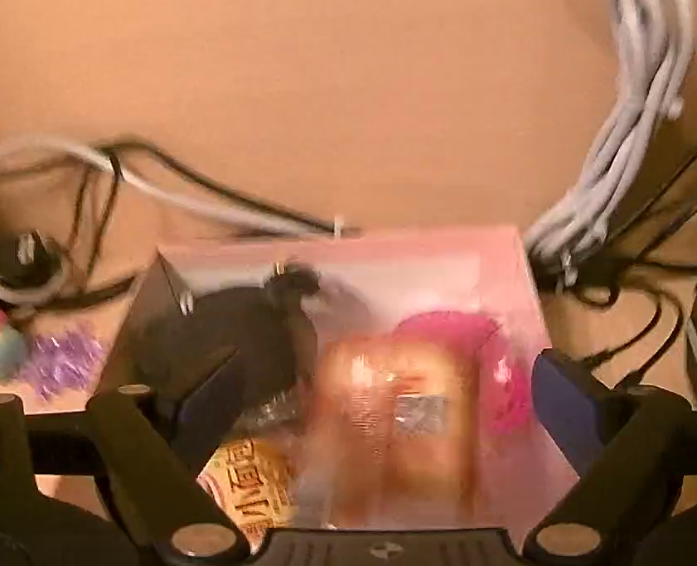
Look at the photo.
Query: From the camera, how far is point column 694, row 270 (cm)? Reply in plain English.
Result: I'd say 32.7 centimetres.
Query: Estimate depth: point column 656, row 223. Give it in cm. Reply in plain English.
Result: It's about 31.1 centimetres away.
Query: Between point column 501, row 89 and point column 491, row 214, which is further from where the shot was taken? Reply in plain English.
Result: Point column 491, row 214, I'd say.
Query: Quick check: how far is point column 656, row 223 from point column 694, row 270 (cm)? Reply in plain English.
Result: Looks like 4.7 centimetres.
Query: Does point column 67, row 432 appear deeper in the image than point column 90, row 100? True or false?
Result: false
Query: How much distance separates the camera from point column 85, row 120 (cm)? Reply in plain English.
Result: 36.4 centimetres from the camera.
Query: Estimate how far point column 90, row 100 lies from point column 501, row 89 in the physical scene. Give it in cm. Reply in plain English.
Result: Looks like 24.9 centimetres.
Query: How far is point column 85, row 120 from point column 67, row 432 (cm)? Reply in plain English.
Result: roughly 33.2 centimetres
